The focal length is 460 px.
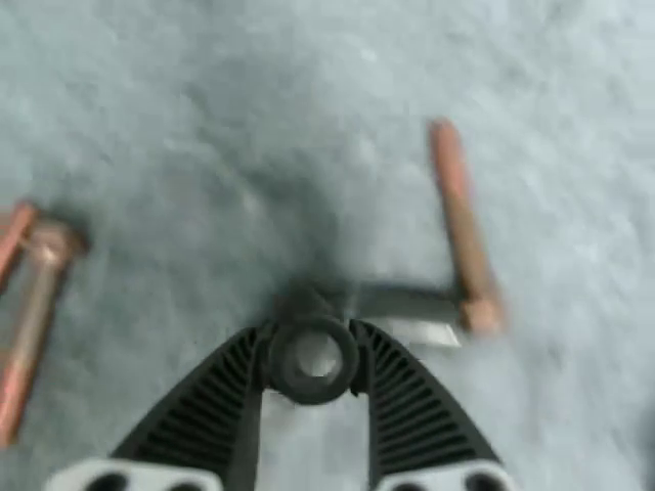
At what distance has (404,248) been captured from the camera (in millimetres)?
163

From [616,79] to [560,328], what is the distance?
0.098 metres

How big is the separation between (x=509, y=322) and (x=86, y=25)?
0.614 ft

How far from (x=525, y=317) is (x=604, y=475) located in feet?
0.190

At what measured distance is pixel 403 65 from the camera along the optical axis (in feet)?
0.569

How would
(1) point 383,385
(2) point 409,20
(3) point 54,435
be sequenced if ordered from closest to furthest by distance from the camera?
(1) point 383,385 < (3) point 54,435 < (2) point 409,20

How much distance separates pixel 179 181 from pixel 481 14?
0.426ft

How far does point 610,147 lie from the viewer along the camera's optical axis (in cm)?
17.2

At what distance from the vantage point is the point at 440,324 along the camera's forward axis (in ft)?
0.514

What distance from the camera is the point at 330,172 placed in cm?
16.6

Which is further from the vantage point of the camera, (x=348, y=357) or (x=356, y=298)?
(x=356, y=298)

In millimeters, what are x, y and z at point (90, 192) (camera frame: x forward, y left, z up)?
(162, 87, 19)

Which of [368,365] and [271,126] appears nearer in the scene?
[368,365]

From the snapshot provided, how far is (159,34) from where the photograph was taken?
17.1cm

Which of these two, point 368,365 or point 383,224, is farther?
point 383,224

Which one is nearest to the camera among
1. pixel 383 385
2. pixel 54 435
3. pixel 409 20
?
pixel 383 385

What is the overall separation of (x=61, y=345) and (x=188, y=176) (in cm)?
7.1

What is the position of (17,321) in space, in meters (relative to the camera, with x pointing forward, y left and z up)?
(0.155, 0.108, -0.025)

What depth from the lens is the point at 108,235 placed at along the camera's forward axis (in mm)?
160

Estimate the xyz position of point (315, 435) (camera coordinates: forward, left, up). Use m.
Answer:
(0.154, 0.008, -0.063)

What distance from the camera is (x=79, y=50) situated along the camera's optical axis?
6.64 inches

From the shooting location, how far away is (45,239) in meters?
0.150

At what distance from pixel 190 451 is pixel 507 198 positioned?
133mm
